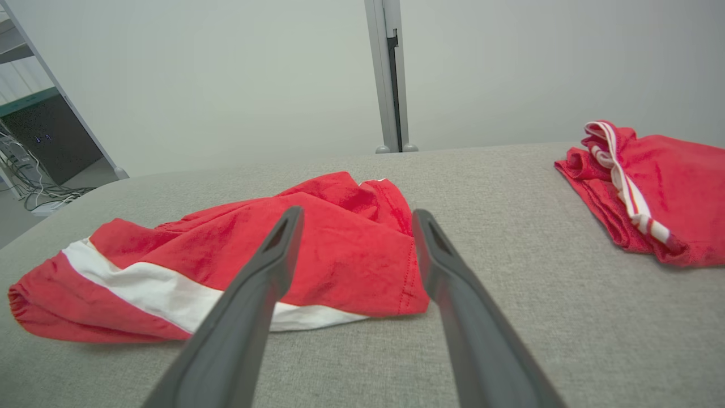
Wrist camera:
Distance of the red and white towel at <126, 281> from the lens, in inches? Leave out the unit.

7.0

